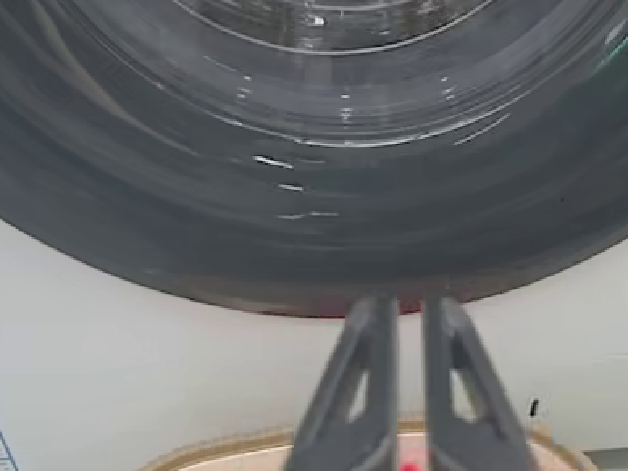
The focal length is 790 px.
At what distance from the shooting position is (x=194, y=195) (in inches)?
14.70

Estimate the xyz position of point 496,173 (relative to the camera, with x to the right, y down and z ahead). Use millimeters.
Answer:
(89, -29, 366)

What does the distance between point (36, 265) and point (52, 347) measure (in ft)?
0.208

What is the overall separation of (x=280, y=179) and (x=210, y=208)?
35 millimetres

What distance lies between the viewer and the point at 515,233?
37.6 centimetres

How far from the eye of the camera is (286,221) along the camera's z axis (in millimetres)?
380

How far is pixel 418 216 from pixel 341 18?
0.106 m

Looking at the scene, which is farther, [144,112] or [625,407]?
[625,407]

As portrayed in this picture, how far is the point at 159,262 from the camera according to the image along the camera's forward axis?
0.386 m

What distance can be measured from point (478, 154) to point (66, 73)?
0.624ft

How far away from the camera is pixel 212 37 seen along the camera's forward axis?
38.2 cm

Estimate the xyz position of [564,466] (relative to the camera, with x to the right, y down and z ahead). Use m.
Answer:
(0.138, 0.127, 0.421)

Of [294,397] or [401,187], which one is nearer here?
[401,187]

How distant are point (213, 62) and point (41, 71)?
0.266ft

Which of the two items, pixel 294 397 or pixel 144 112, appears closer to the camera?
pixel 144 112

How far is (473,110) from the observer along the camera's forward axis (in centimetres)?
38.6

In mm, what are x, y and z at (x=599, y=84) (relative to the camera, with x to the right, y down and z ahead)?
(135, -70, 350)

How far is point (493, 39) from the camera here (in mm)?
382

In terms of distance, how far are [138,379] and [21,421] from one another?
8.3cm

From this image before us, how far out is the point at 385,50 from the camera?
39.0cm

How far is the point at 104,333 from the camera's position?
45.8 cm
